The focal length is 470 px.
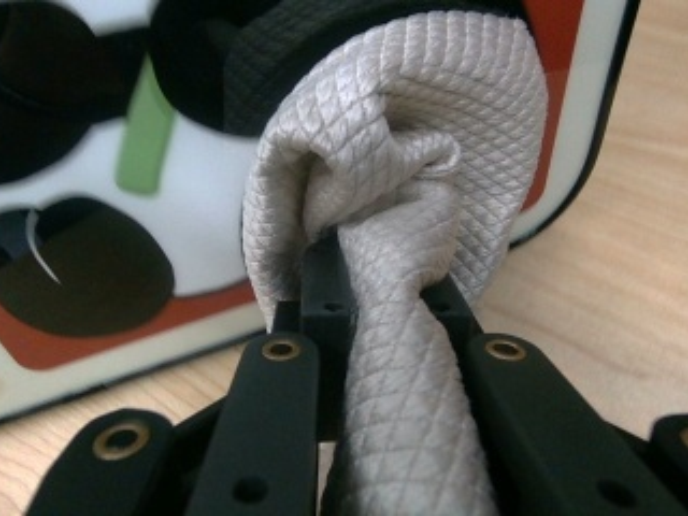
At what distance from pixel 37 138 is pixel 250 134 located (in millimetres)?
38

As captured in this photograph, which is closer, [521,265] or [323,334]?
[323,334]

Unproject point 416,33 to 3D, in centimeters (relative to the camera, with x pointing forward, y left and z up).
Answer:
(7.5, -1.1, 3.6)

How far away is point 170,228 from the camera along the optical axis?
99 millimetres

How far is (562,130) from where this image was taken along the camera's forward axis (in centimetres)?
9.5

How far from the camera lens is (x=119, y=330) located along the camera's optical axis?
0.375ft

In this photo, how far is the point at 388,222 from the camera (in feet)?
0.30

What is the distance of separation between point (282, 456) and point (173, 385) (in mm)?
92

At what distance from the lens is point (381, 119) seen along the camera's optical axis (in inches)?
3.12

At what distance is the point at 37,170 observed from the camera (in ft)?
0.27

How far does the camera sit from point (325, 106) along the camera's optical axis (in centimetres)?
7.6

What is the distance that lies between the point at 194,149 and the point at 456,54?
50mm

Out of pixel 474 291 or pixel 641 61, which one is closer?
pixel 474 291

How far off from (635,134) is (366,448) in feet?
0.53

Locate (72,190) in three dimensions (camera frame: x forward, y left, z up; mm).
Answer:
(87, 52, 13)

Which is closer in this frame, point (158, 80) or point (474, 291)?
point (158, 80)

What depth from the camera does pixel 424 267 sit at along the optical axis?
0.09 m
